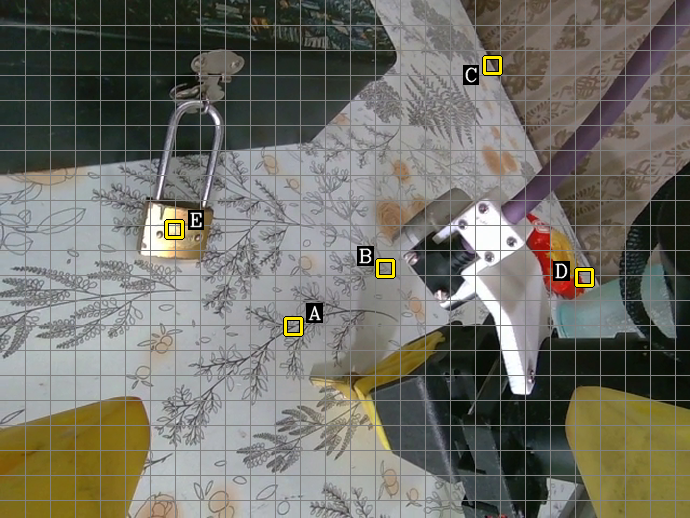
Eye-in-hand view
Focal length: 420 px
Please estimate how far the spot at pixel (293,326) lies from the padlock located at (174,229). 83 mm.
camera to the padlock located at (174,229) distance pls 190 mm.
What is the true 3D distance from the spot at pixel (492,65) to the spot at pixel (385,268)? 438 mm.
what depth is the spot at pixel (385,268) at 299 mm.
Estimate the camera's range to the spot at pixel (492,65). 587 mm.
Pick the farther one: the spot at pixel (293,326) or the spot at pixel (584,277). The spot at pixel (584,277).
